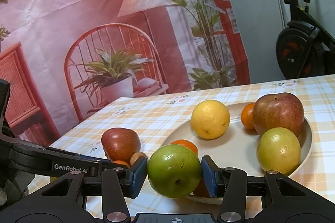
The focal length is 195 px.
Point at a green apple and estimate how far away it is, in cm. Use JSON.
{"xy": [173, 169], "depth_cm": 12.3}
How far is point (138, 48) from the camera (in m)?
0.777
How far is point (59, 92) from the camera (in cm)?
68.2
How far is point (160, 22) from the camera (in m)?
0.787
